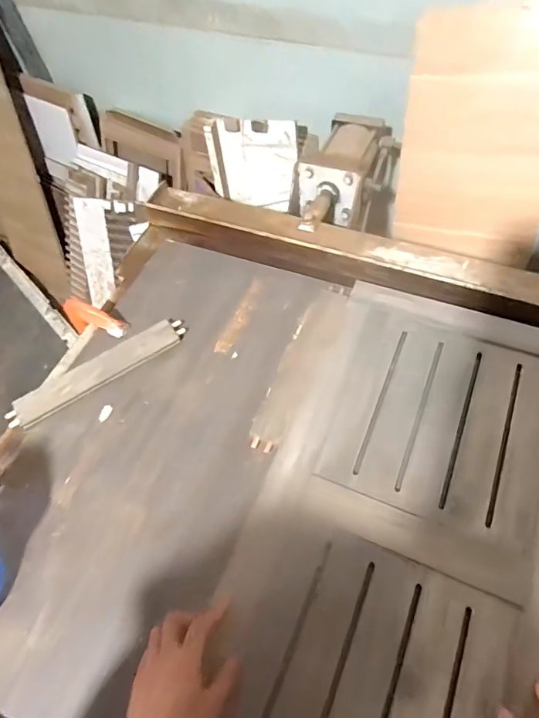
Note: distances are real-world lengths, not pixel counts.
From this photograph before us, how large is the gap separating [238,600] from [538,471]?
43.0 cm

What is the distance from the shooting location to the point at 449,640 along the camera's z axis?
52.2 centimetres

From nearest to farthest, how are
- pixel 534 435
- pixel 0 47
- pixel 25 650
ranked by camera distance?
pixel 25 650
pixel 534 435
pixel 0 47

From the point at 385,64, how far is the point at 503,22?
0.764 metres

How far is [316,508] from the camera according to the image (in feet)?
1.972

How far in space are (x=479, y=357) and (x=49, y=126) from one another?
1.747 m

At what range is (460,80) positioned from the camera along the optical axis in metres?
0.919

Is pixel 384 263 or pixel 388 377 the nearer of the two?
pixel 388 377

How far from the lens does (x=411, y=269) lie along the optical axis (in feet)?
2.628

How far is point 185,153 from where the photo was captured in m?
1.344

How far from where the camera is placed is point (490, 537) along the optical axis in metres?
0.568

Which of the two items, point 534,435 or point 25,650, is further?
point 534,435

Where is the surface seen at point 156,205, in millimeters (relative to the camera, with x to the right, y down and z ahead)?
(-245, -331, 954)

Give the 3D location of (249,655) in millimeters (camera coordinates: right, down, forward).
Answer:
(-23, 346, 514)

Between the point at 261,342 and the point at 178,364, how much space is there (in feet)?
0.472

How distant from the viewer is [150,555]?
0.605 meters

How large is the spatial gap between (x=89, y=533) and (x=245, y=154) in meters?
1.008

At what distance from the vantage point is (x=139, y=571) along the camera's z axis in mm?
595

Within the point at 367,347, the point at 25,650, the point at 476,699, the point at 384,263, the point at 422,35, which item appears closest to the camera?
the point at 476,699

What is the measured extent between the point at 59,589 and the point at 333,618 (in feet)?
1.181

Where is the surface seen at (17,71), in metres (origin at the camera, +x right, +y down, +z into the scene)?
(-0.877, -1.000, 1.535)

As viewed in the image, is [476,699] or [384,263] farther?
[384,263]

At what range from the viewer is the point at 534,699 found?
46.1 centimetres
